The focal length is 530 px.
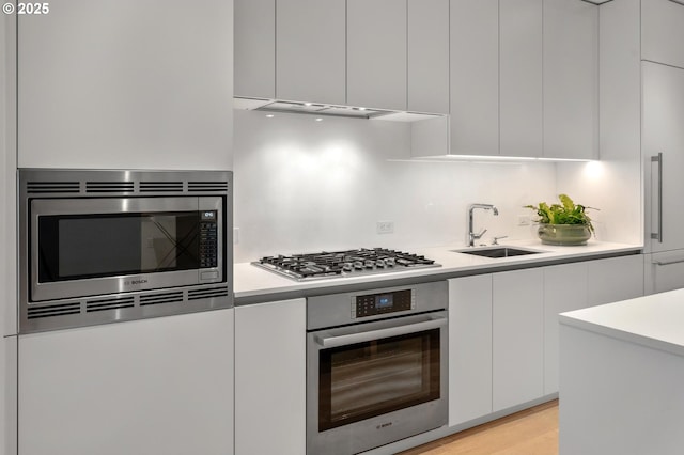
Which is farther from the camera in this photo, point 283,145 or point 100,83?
point 283,145

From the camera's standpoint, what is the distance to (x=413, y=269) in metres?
2.63

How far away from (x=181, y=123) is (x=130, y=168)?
0.25 meters

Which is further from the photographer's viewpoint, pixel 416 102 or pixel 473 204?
pixel 473 204

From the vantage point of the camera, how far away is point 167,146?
78.7 inches

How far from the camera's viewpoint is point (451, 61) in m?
3.11

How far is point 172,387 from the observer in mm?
2018

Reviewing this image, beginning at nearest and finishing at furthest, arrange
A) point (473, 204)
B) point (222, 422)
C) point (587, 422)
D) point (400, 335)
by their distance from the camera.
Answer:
point (587, 422), point (222, 422), point (400, 335), point (473, 204)

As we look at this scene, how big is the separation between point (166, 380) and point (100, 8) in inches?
53.7

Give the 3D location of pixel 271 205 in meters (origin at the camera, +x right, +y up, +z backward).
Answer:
(-0.39, 0.12, -2.94)

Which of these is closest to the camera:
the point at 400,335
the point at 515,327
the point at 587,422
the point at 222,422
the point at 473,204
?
the point at 587,422

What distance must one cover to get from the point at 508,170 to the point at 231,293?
2.53 metres

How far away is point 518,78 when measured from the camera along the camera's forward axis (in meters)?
3.42

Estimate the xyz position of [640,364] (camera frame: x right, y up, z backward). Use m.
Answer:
(0.88, -0.40, -1.56)

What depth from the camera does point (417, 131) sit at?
3.35m

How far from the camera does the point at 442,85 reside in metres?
3.07

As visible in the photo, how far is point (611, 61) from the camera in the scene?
3.82 metres

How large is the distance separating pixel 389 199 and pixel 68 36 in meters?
2.04

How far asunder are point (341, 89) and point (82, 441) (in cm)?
191

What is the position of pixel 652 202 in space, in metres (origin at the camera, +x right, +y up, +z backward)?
(2.18, 0.18, -3.72)

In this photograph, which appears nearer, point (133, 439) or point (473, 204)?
point (133, 439)

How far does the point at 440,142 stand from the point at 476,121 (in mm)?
275

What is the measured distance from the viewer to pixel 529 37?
11.4 ft
